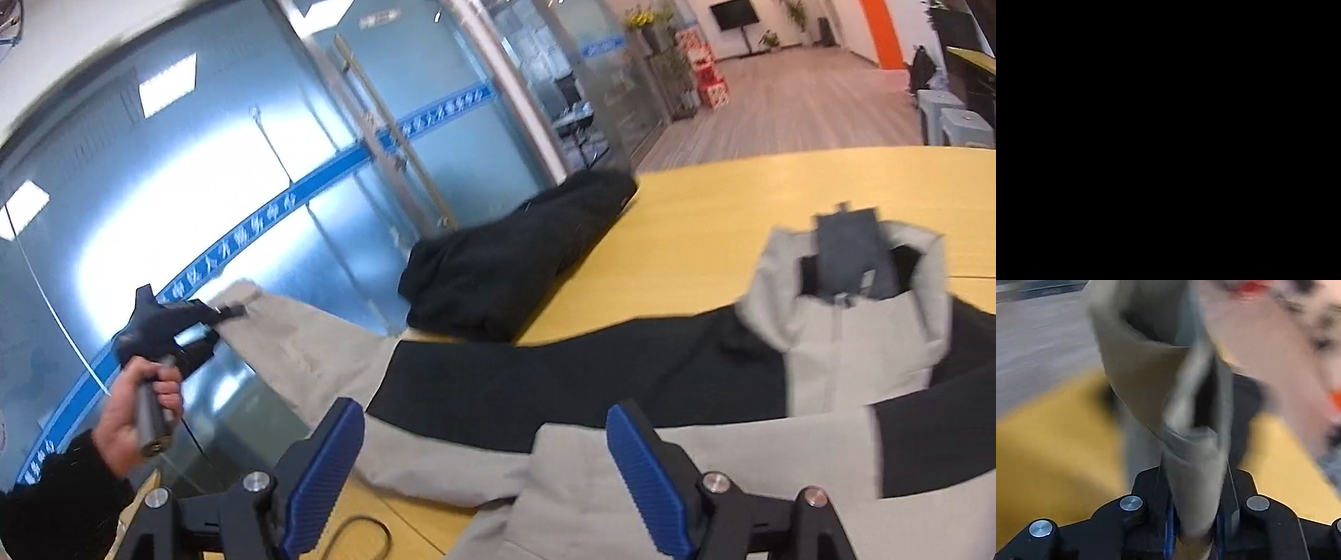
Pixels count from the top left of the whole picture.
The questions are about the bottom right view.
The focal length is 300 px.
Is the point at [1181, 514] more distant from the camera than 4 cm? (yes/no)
Yes.
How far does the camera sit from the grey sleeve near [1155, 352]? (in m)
0.088 m.
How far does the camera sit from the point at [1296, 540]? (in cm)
6.5 cm.
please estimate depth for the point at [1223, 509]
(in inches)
3.3 in.
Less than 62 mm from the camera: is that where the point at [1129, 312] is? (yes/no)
No.
